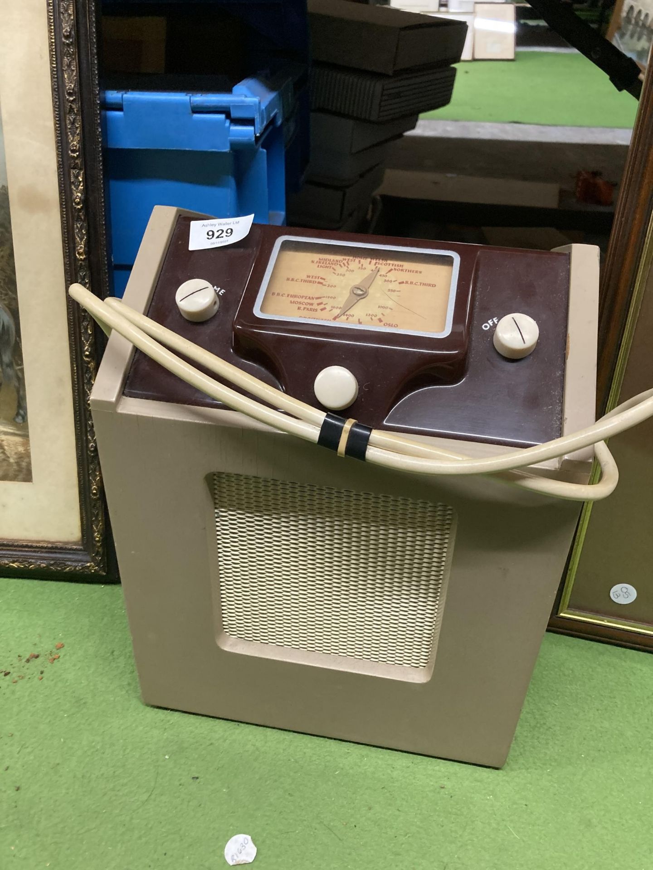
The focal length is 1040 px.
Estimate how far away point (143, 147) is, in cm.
94.5
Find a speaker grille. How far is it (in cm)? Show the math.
Position in the image: (332, 569)
Edge pixels: (217, 538), (441, 598)
Span in pixels = √((441 − 217)² + (598 − 538)²) = 232 px
Physical span ≈ 18.9 cm
Depth = focal length × physical span ÷ span in pixels = 1040 × 18.9 ÷ 232 = 84.7 cm
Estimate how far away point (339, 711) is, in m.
0.915
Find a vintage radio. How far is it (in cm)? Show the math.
Position in the image: (324, 520)
Edge pixels: (315, 233), (381, 742)
Span in pixels = √((381 − 315)² + (742 − 233)²) = 513 px
Physical span ≈ 38.9 cm
Depth = focal length × physical span ÷ span in pixels = 1040 × 38.9 ÷ 513 = 78.9 cm
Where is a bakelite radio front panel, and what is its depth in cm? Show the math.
Position in the image: (375, 328)
Edge pixels: (152, 297), (563, 352)
Span in pixels = √((563 − 152)² + (352 − 297)²) = 415 px
Physical span ≈ 30.6 cm
Depth = focal length × physical span ÷ span in pixels = 1040 × 30.6 ÷ 415 = 76.7 cm
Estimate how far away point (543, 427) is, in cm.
73.7
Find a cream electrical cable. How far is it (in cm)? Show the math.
Position in the image: (379, 441)
Edge pixels: (74, 297), (614, 485)
Span in pixels = √((614 − 74)² + (485 − 297)²) = 572 px
Physical span ≈ 39.8 cm
Depth = focal length × physical span ÷ span in pixels = 1040 × 39.8 ÷ 572 = 72.4 cm
